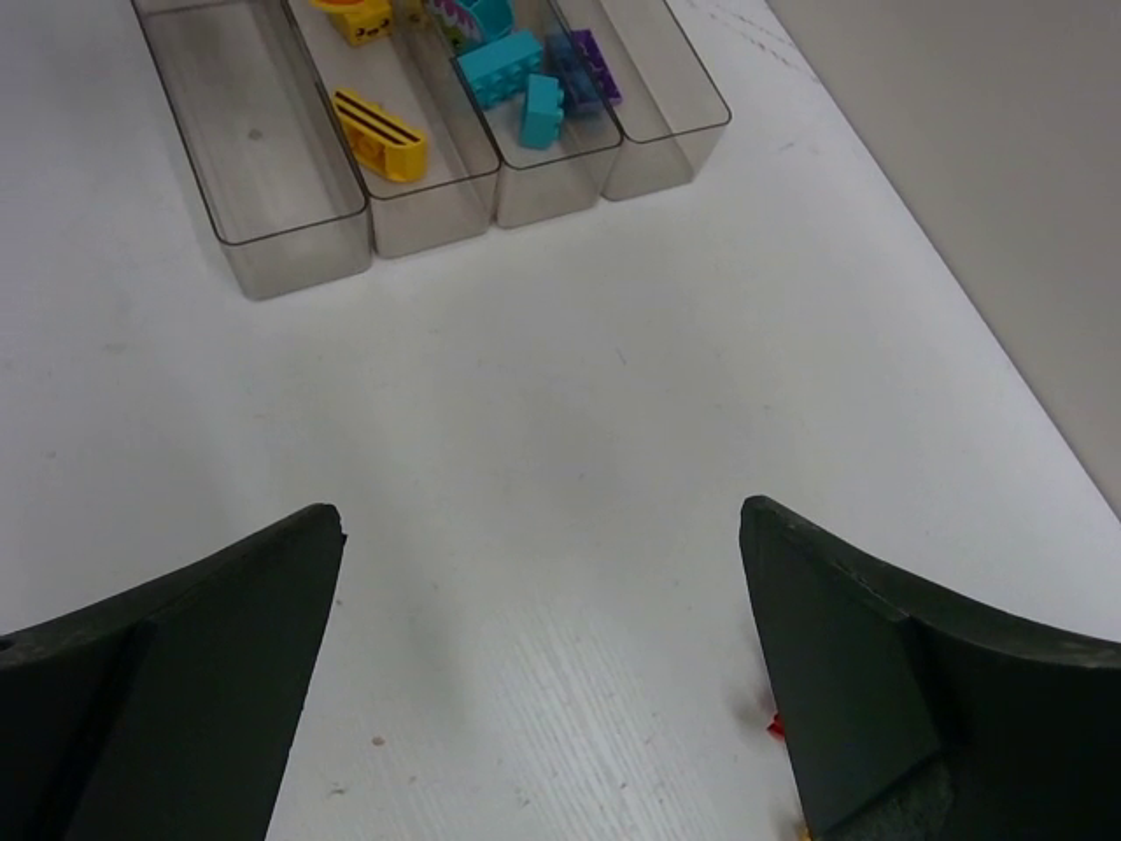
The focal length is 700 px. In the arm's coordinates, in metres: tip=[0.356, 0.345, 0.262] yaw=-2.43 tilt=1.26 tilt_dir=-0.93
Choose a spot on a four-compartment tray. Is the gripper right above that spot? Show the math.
Four-compartment tray: pixel (251, 70)
Spot straight below the gripper: (455, 626)
Offset right in the image: about -0.151 m
Offset up in the image: about 0.343 m
Image right, in the arm's axes = (cos(yaw), sin(yaw)) = (cos(-2.43), sin(-2.43)) = (-0.757, -0.653)
Image up, in the arm's axes = (-sin(yaw), cos(yaw)) = (0.653, -0.757)
Move = offset right * image right + offset up * image up = -0.151 * (-0.757, -0.653) + 0.343 * (0.653, -0.757) = (0.338, -0.161) m
Target = tip + move = (0.356, 0.345) + (0.338, -0.161) = (0.694, 0.184) m
Distance to move = sqrt(0.338^2 + (-0.161)^2) = 0.374 m
Lined up (within 0.02 m)? 0.374 >= 0.02, so no
